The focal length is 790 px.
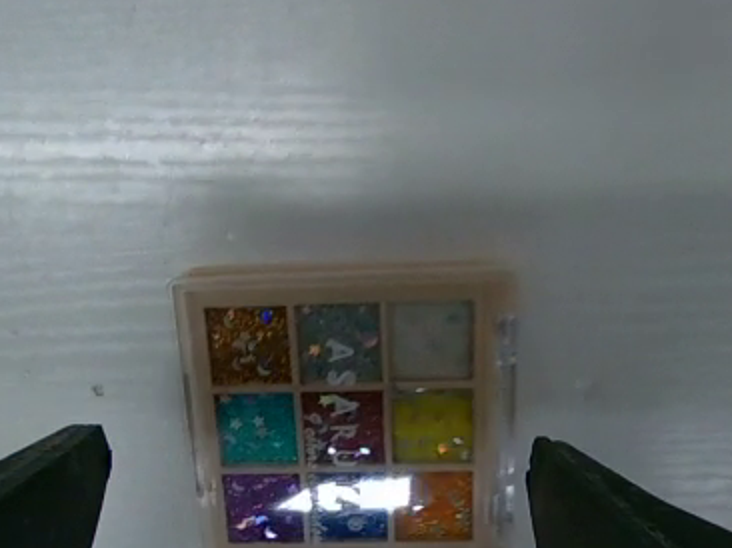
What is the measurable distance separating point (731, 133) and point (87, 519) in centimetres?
14.2

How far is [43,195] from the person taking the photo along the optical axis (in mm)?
166

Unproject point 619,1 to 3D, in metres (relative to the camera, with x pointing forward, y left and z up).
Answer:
(0.154, -0.047, 0.051)

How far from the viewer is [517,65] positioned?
0.516 feet

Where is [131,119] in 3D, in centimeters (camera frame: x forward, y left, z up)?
(16.2, 4.8, 3.1)

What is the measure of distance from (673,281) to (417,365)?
0.055 metres

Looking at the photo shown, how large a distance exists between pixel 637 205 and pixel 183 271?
0.094m

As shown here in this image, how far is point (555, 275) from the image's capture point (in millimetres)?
165

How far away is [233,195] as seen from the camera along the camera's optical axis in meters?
0.165

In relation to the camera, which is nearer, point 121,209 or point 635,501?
point 635,501

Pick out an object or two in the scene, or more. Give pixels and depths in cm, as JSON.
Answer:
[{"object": "multicolour eyeshadow palette", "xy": [345, 421], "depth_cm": 16.8}]

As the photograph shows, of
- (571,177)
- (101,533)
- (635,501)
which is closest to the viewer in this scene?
(635,501)

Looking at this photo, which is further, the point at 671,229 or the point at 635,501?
the point at 671,229

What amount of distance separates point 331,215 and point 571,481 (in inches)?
2.88

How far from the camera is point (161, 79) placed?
16.1cm

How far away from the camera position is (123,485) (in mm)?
179

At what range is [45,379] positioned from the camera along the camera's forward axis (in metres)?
0.174

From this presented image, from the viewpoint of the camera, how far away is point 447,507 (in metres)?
0.172
